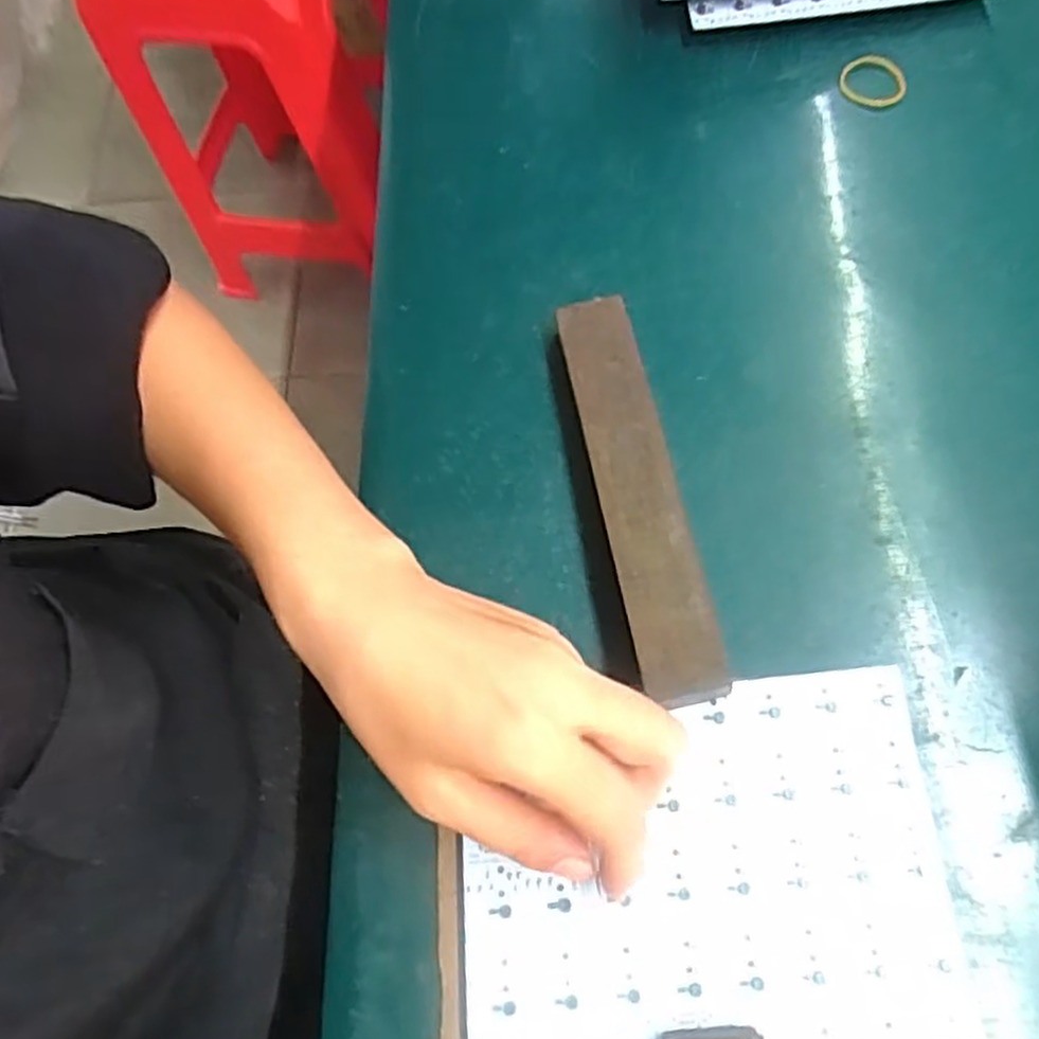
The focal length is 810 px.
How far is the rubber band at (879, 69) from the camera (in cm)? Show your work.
Edges: (837, 83), (907, 83)
Real span ≈ 3.8 cm
Apparent span = 907 − 837 = 70 px
Distance from the camera = focal length × real span ÷ apparent span = 810 × 3.8 ÷ 70 = 44.0 cm
